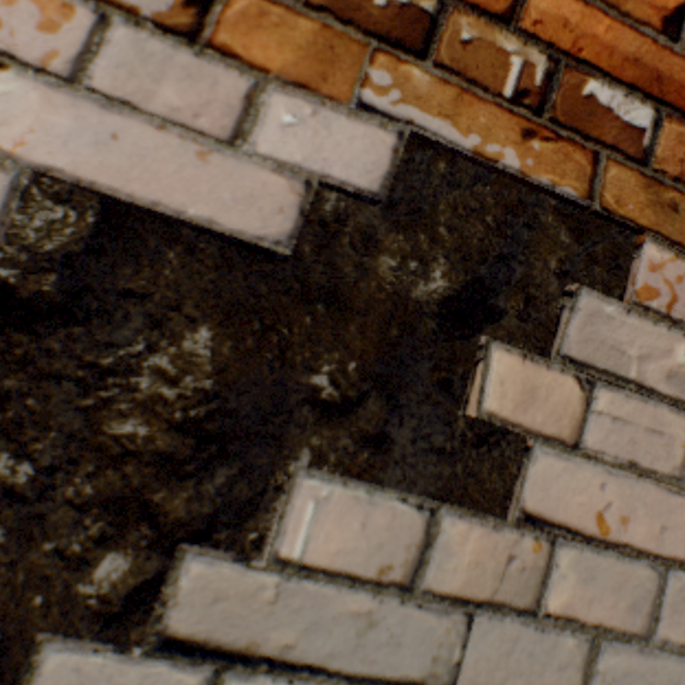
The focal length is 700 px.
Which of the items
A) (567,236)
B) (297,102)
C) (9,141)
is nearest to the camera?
(9,141)

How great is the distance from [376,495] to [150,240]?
1.10 ft

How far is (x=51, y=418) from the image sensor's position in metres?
0.71

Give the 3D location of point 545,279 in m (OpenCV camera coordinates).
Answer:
(0.24, -0.07, 0.80)

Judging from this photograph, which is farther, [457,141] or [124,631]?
[457,141]

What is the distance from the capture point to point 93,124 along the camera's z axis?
709mm

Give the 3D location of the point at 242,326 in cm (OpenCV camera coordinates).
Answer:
(-9, -2, 74)

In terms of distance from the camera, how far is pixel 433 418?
77 cm

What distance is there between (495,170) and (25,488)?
56 cm

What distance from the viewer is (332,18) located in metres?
0.77

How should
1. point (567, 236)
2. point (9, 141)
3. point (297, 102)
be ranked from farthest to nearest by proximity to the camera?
point (567, 236) > point (297, 102) > point (9, 141)

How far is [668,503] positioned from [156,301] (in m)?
0.62

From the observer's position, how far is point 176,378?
0.73 meters

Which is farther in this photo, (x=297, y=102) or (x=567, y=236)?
(x=567, y=236)

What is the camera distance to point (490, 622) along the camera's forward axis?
2.56ft

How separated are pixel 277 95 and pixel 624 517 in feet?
2.03

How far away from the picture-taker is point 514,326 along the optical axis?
0.79m

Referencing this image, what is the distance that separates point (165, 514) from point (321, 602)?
17cm

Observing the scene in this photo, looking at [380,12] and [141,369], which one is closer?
[141,369]

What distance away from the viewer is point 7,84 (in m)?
0.70

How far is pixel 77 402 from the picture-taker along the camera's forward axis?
28.1 inches

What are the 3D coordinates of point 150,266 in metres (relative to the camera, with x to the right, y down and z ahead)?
(-0.18, -0.08, 0.73)

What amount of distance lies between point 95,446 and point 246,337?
0.16m
